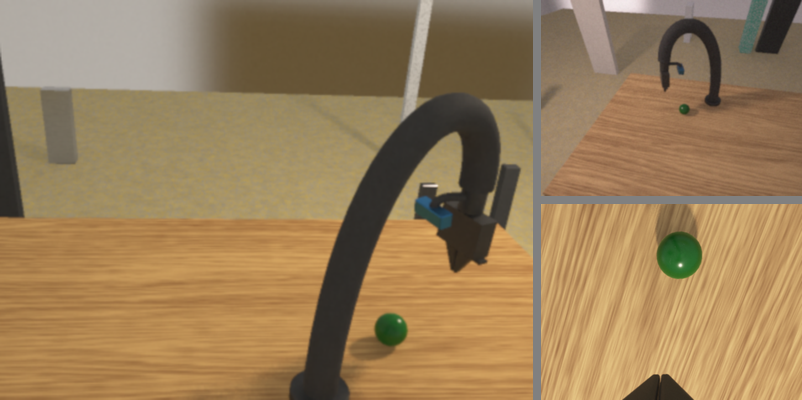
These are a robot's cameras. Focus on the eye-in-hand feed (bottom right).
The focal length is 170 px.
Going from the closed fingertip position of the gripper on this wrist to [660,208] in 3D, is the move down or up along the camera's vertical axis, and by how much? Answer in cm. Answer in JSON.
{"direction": "up", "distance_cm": 17.9}

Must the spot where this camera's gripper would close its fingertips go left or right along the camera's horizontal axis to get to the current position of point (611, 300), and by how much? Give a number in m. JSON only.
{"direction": "left", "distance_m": 0.080}

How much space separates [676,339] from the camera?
0.252m

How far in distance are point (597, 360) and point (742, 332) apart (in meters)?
0.223

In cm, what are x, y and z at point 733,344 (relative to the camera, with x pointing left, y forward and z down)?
(-9.5, 25.6, 6.5)

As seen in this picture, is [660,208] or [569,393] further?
[569,393]

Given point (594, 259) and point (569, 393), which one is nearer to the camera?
point (594, 259)

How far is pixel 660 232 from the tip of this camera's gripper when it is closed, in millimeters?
191

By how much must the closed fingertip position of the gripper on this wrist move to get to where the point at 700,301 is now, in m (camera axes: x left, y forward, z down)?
(-0.049, 0.134, -0.053)

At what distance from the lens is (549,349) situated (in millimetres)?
247

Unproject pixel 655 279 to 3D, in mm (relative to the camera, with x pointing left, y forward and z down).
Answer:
(24, 239, -32)

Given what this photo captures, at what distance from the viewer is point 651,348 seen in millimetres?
252

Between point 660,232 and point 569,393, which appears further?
point 569,393

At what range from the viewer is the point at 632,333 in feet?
0.814

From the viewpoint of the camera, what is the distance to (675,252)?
180 mm

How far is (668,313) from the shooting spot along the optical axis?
24.6cm

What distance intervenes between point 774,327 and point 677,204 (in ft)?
0.753

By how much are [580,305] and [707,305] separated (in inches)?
7.23

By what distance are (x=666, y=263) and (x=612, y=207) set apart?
11.7 cm

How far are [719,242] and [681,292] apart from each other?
0.286 ft

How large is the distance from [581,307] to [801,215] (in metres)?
0.337

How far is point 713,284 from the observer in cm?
24.3

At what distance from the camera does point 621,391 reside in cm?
26.0

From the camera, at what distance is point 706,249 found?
23.6cm

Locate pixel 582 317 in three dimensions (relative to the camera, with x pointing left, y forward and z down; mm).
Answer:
(130, 242, 23)
